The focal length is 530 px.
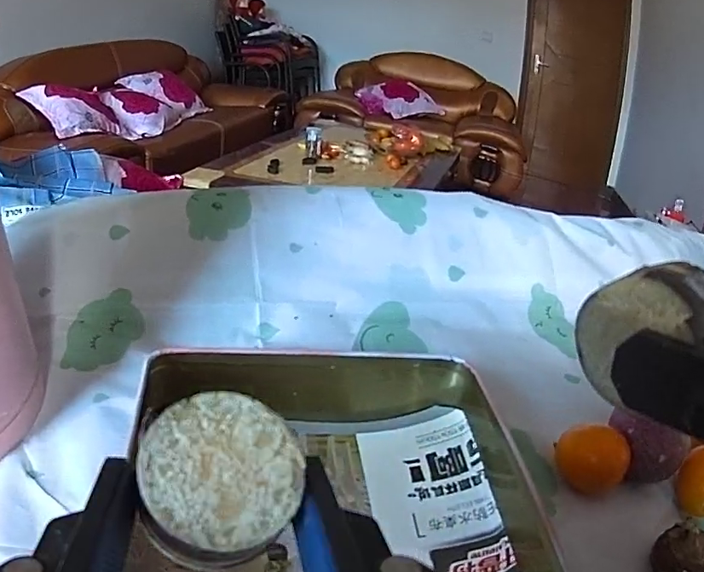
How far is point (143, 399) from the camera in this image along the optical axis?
185 mm

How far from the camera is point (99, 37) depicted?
9.000ft

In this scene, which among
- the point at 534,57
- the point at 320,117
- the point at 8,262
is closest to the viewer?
the point at 8,262

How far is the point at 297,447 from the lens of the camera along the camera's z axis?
104mm

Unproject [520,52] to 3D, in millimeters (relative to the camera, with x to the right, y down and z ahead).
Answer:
(1458, -1865, 3787)

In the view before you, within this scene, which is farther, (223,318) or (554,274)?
(554,274)

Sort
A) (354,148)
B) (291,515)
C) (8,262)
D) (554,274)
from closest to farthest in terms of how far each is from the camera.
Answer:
(291,515) → (8,262) → (554,274) → (354,148)

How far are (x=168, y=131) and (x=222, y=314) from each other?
2390 mm

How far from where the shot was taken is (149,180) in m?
1.475

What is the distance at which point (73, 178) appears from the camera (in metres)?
1.262

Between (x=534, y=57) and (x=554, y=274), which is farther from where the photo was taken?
(x=534, y=57)

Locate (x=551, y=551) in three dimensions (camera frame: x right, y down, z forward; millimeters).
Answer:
(75, 87, 156)

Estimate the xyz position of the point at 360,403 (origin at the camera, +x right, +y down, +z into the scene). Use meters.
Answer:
(0.005, 0.055, 0.245)

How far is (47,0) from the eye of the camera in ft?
7.462

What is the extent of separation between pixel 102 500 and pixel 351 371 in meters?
0.159

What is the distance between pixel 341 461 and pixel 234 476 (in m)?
0.144

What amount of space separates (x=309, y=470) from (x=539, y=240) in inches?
13.88

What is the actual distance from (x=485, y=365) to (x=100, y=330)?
240 mm

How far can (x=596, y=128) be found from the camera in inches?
154.13

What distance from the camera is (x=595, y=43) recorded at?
3615mm

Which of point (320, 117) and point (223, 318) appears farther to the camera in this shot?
point (320, 117)

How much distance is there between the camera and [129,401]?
24.2 cm

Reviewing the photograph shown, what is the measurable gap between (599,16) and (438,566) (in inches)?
179.10
